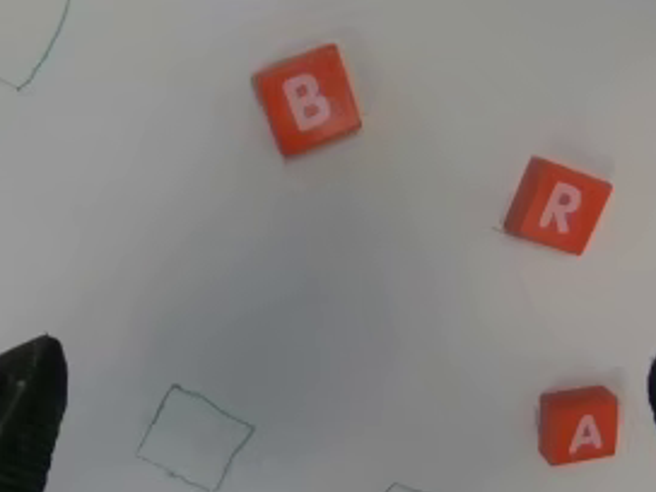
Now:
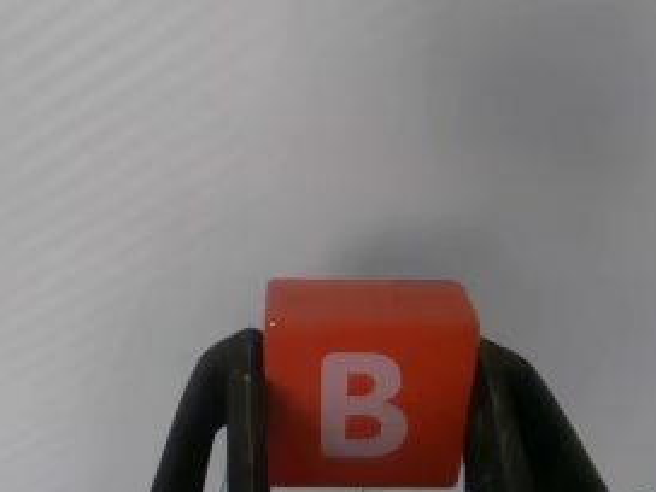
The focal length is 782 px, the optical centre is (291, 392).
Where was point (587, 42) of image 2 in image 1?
[396, 223]
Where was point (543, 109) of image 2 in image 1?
[370, 251]
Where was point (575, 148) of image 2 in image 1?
[383, 275]
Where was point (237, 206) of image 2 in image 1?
[195, 268]
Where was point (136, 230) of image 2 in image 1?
[131, 269]
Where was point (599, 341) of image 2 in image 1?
[382, 384]
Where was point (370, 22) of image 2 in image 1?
[290, 188]
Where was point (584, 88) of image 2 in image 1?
[392, 245]
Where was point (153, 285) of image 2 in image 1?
[132, 304]
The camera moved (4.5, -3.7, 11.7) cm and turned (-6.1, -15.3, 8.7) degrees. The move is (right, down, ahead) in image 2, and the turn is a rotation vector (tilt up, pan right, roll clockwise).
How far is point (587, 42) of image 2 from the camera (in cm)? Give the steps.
In image 1: (396, 223)
Lens distortion: small
With the camera's turn undone = (396, 223) rotated by (6.1, 15.3, -8.7) degrees = (591, 85)
Parallax in y = 85 - 42 = 43 px
Pixels from centre = 85 - 392 = -307 px
Depth = (focal length · move down - pixels from centre · move ahead) / parallax = (782 · (-3.7) - (-307) · 11.7) / 43 = (-2893.4 - (-3591.9)) / 43 = 698.5 / 43 = 16.2 cm
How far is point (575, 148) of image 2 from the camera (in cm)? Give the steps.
In image 1: (383, 275)
Lens distortion: small
With the camera's turn undone = (383, 275) rotated by (6.1, 15.3, -8.7) degrees = (583, 146)
Parallax in x = 583 - 575 = 8 px, too small to triangulate
Depth ≈ 16.6 cm
